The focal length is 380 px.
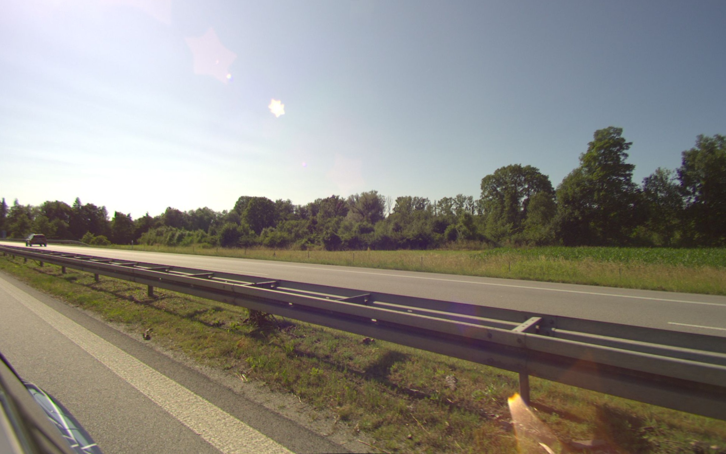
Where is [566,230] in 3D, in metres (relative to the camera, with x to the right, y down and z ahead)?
(28.98, 0.63, 52.33)

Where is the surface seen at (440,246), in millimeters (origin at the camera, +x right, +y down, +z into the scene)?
(12353, 3000, 55906)

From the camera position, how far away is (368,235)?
207ft

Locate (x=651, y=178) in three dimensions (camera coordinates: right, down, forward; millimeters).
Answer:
(37856, -5956, 48553)

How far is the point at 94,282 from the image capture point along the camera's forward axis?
10781mm

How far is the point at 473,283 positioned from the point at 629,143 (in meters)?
51.2

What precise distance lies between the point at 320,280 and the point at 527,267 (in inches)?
498

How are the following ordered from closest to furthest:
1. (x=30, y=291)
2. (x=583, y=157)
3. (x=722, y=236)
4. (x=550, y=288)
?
(x=30, y=291) < (x=550, y=288) < (x=722, y=236) < (x=583, y=157)

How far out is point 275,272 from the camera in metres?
15.9

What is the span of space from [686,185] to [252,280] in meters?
54.4

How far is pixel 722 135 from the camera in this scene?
51.3m

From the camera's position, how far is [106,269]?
9091 millimetres

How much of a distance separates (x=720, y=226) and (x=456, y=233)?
30.0 m

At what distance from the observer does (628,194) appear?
1873 inches

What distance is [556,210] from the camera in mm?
56317

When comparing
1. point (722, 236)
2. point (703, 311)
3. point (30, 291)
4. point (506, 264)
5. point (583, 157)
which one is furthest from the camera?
point (583, 157)

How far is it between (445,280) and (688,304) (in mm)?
6559

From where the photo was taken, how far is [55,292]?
936 centimetres

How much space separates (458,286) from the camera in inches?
457

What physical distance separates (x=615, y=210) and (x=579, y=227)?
512 centimetres

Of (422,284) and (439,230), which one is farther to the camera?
(439,230)

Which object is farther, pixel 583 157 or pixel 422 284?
pixel 583 157
